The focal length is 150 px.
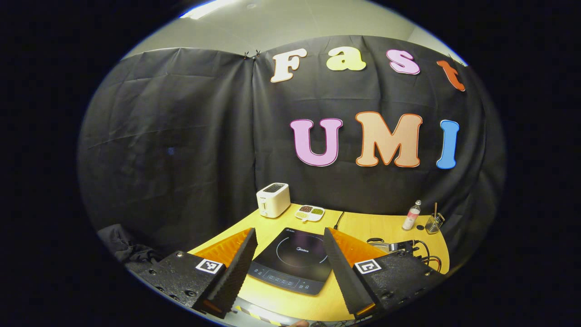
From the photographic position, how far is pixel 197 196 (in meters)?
0.719

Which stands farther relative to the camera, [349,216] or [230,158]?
[230,158]

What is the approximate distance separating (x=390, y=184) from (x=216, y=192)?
1.016 metres

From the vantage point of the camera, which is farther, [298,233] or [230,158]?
[230,158]

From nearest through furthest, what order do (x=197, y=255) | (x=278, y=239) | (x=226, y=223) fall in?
(x=197, y=255) < (x=278, y=239) < (x=226, y=223)

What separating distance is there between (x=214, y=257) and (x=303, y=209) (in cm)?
80.7

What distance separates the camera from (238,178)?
0.906 m

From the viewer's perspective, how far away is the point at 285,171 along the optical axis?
3.042 feet

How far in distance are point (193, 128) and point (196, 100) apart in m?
0.222

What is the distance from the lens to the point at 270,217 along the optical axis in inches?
29.04

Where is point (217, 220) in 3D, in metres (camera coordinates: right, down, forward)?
(-0.474, 0.398, 0.791)

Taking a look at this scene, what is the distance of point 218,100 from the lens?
0.789 metres

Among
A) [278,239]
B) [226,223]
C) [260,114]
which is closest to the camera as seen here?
[278,239]

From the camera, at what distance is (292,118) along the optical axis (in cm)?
84.5

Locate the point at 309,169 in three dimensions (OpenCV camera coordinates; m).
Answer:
(0.112, 0.017, 0.843)

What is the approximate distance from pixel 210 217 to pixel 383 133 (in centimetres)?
112.3

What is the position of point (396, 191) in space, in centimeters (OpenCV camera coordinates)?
(59.7, 16.1, 64.6)

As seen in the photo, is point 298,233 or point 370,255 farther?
point 298,233

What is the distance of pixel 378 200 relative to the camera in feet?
2.317

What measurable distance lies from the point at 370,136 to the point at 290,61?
31.23 inches

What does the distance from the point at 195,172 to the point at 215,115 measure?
421mm

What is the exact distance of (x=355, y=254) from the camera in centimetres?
8.7

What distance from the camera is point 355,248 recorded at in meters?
0.096
